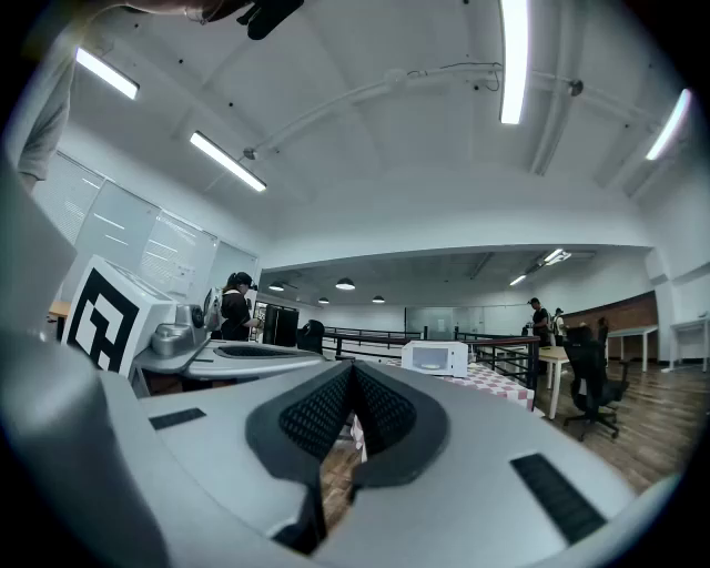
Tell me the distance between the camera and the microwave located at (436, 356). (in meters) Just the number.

1.20

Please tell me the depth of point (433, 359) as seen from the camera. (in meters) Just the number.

1.21

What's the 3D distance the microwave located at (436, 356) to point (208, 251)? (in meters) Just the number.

3.62

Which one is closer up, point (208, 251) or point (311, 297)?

point (208, 251)

